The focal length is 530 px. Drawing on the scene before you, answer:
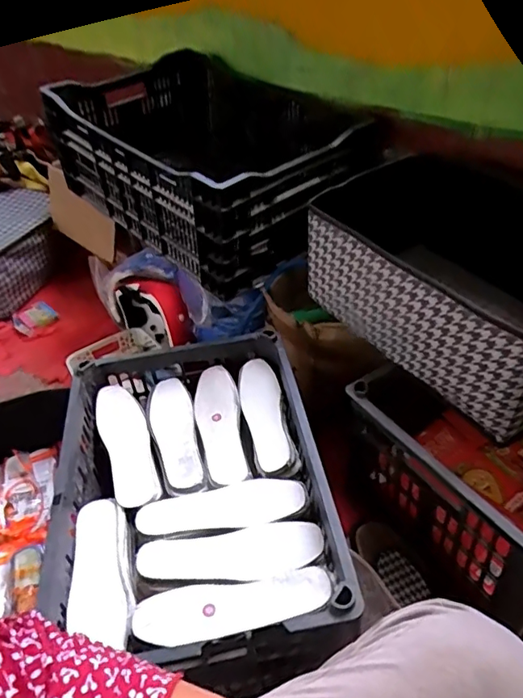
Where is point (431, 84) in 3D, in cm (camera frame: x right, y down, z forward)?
(29.4, -45.7, 91.9)

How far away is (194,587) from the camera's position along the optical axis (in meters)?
0.62

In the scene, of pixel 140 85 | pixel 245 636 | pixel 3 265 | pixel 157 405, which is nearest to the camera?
pixel 245 636

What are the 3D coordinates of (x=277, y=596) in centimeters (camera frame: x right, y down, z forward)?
(1.8, 28.0, 60.1)

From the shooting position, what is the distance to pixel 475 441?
0.92 m

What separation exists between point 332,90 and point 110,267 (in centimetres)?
66.0

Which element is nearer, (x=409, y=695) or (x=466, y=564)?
(x=409, y=695)

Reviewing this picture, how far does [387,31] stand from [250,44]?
33.3 centimetres

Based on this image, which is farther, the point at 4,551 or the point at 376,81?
the point at 376,81

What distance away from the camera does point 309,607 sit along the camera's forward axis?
58.7 cm

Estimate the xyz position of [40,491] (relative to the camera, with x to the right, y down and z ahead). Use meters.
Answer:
(-0.410, 0.265, 0.988)

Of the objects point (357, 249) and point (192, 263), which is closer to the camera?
point (357, 249)

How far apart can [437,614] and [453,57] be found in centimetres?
95.7

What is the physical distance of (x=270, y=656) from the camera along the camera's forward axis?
1.936 feet

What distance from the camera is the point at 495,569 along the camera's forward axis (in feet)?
2.25

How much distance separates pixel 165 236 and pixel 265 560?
64.8 centimetres

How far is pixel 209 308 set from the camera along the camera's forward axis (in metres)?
1.09

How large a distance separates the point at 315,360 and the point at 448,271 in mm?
357

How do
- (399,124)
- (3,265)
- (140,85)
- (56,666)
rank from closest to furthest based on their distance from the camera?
(56,666)
(399,124)
(140,85)
(3,265)

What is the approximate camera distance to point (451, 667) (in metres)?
0.35

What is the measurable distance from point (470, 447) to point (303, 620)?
0.50 metres

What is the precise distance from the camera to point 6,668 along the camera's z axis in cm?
26.1

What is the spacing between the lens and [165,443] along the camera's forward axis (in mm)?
832
